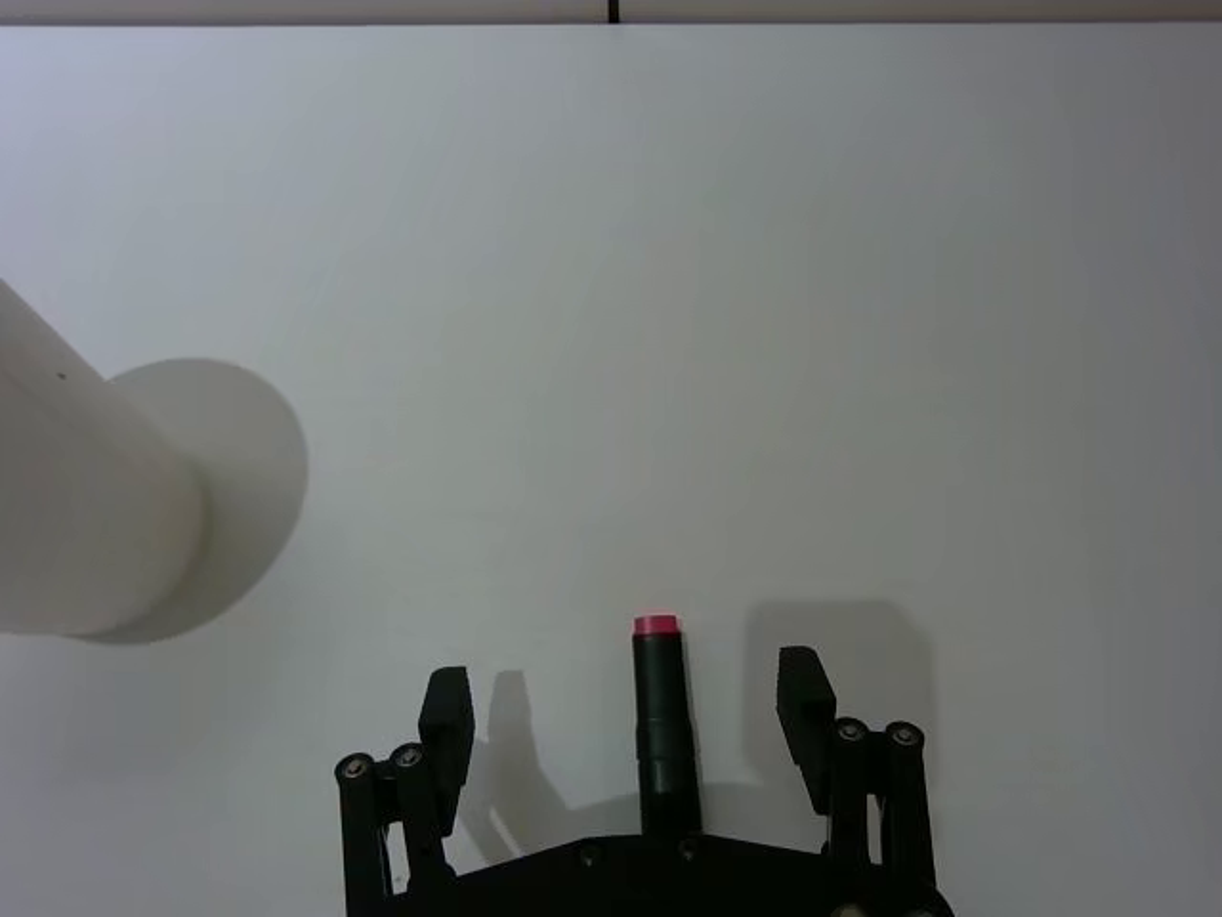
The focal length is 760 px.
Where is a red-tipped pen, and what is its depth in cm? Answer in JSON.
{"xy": [653, 726], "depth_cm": 20.0}
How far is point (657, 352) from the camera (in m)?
0.256
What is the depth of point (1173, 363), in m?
0.255
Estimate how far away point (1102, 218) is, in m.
0.274
